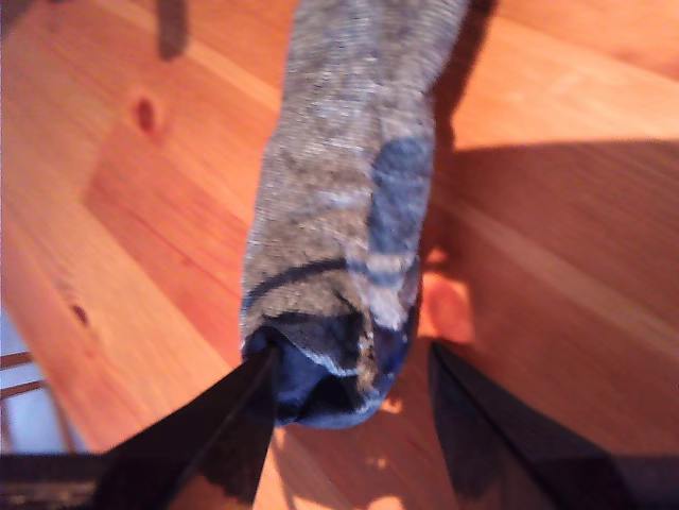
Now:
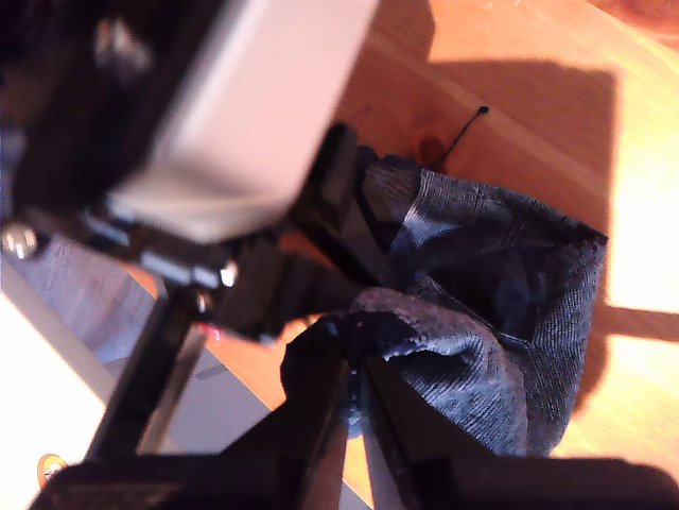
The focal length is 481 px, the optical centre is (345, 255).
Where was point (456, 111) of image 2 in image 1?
[477, 244]
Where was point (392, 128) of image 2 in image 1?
hidden
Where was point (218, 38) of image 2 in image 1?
out of view
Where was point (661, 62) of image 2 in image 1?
out of view
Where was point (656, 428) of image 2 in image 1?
out of view
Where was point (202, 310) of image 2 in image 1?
out of view
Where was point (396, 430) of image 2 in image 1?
on the gripper
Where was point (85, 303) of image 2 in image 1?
hidden
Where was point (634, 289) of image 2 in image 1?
out of view
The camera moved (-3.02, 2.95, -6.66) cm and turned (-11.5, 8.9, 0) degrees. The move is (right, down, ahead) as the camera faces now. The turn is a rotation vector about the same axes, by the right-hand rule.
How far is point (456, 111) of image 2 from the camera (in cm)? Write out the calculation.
Same point in image 1: (477, 244)
Lens distortion: small
With the camera's turn undone = (477, 244) rotated by (11.5, -8.9, 0) degrees = (401, 147)
Disparity in x = 401 - 456 = -55 px
Pixels from centre = 401 - 345 = 56 px
Depth = (focal length * move right - pixels from centre * move ahead) / disparity = (481 * (-3.02) - 56 * (-6.66)) / (-55) = (-1452.62 - (-372.96)) / (-55) = -1079.66 / (-55) = 19.6 cm
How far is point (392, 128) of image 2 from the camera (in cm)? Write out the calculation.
Same point in image 1: hidden, so can't triangulate
Estimated depth ~ 21.0 cm
